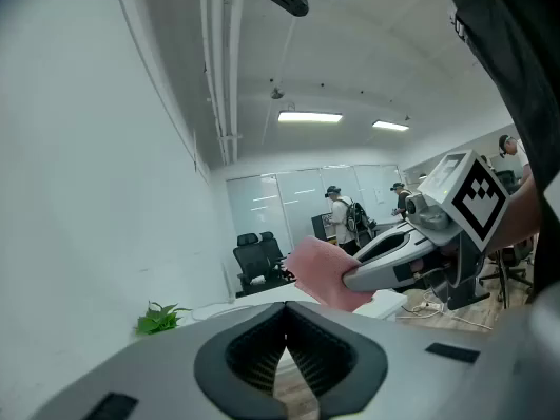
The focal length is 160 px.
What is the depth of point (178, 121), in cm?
116.3
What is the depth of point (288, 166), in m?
3.413
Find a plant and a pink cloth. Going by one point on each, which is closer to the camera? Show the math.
Plant: pixel (159, 320), depth ≈ 40.0 cm
Pink cloth: pixel (319, 263), depth ≈ 19.7 cm
Comparison: 19.7 < 40.0
Answer: pink cloth
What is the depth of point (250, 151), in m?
3.211
